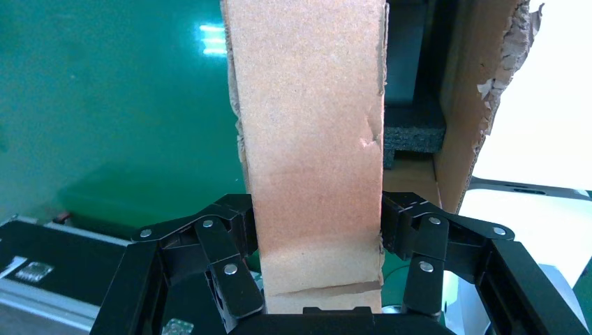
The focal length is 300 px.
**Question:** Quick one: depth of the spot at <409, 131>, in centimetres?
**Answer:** Approx. 47.8 centimetres.

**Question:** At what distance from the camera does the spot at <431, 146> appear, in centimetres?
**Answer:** Approx. 47.6 centimetres.

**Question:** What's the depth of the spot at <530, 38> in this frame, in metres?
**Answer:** Approx. 0.277 metres.

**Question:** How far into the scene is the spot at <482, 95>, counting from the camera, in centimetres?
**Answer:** Approx. 34.2 centimetres.

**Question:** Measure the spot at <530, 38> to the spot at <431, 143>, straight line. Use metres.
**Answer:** Approx. 0.212 metres.

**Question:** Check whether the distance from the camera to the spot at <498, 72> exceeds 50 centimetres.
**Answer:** No.

